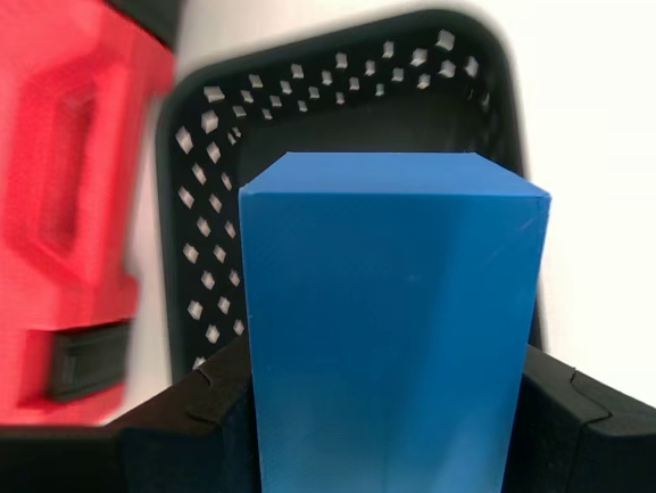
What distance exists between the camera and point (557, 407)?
6.1 cm

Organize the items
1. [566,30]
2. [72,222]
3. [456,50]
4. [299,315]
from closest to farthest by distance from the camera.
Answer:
[299,315]
[456,50]
[566,30]
[72,222]

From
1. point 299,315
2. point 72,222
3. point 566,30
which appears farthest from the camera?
point 72,222

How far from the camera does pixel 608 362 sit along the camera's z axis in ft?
0.607

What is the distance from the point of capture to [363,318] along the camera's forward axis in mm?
62

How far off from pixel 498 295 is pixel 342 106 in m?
0.172

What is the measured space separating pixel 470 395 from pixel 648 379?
16.4cm

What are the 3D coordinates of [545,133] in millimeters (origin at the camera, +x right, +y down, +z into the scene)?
(96, -50, 197)

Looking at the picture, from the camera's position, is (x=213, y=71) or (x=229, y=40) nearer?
(x=213, y=71)

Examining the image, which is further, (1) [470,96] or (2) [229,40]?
(2) [229,40]

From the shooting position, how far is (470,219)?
5.7cm

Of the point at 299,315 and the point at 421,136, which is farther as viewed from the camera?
the point at 421,136

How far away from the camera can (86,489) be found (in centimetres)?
3.4

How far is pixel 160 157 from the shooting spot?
182mm

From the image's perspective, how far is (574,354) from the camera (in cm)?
18.9

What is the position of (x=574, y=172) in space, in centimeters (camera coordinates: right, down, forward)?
(10.7, -3.2, 19.2)

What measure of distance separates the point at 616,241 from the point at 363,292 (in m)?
0.173

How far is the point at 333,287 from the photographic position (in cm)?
6.0

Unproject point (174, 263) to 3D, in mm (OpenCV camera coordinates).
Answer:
(-62, 7, 178)

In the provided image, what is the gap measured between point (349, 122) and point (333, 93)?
2.0 cm

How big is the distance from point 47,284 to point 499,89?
0.202 meters

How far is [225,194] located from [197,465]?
0.598ft

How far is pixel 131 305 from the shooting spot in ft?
0.799
